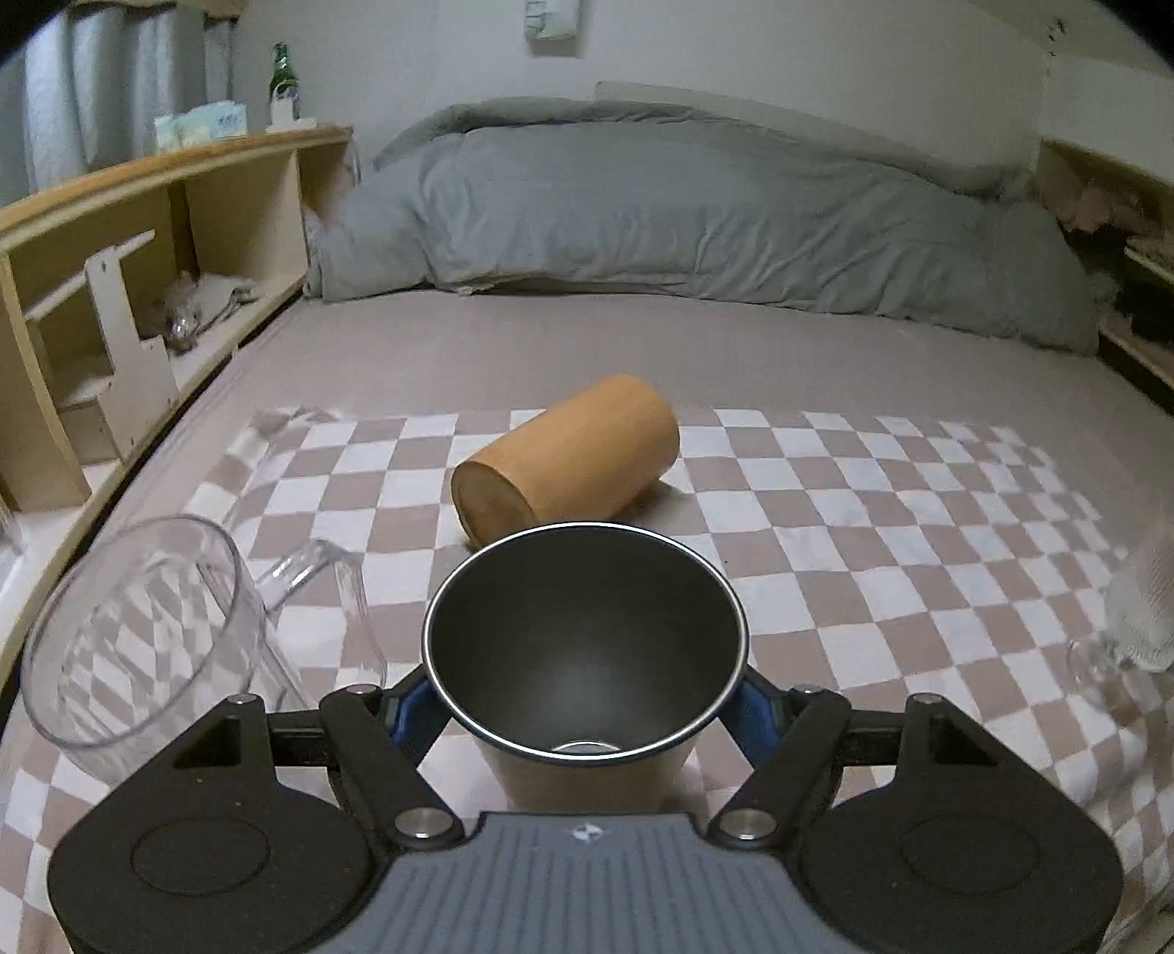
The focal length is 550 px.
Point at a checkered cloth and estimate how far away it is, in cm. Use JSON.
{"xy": [894, 558], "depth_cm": 31.0}
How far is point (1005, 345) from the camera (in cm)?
92.7
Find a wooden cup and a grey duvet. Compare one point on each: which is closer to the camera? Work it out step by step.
Wooden cup: at (585, 459), depth ≈ 27.2 cm
Grey duvet: at (601, 197), depth ≈ 81.1 cm
Depths: 27.2 < 81.1
Closer to the camera: wooden cup
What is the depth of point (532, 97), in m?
0.888
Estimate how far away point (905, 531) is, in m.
0.328
